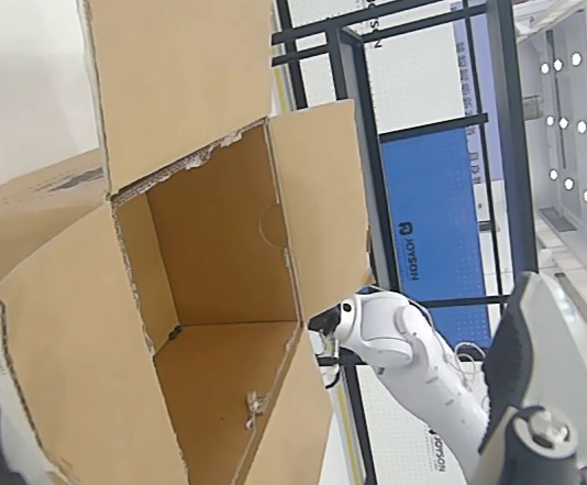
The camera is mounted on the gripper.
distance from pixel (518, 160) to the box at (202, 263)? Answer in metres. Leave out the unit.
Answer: 0.80
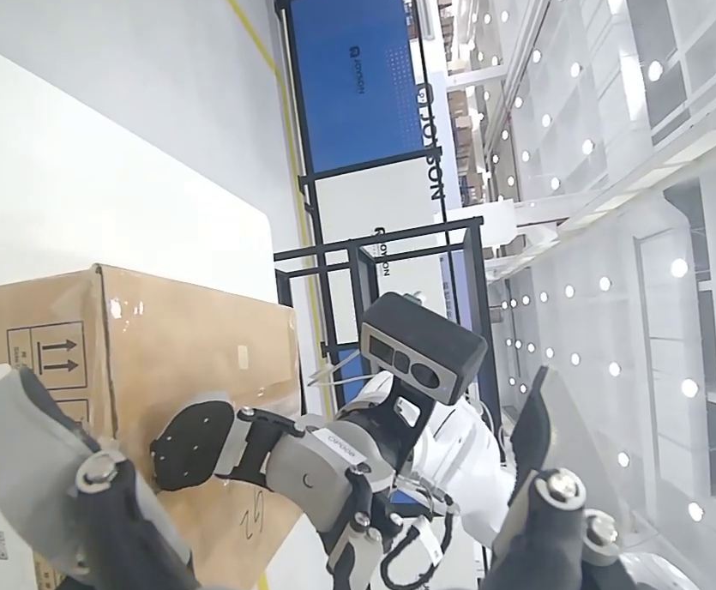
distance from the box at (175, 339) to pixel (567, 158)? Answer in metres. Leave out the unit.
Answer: 6.01
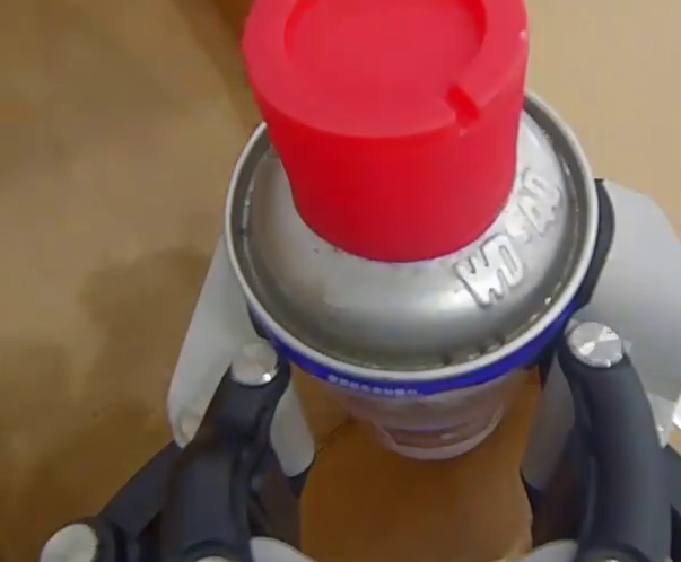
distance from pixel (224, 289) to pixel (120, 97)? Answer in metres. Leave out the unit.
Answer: 0.21
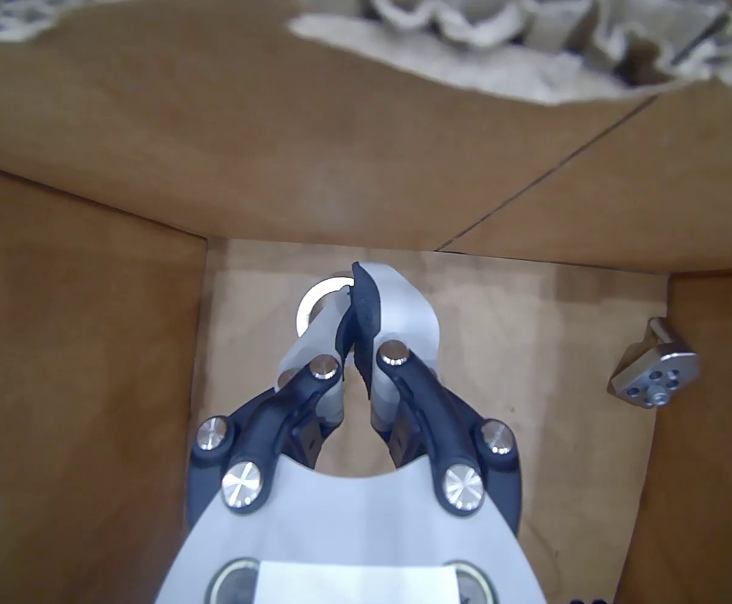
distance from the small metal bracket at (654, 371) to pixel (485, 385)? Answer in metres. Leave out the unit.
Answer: 0.09
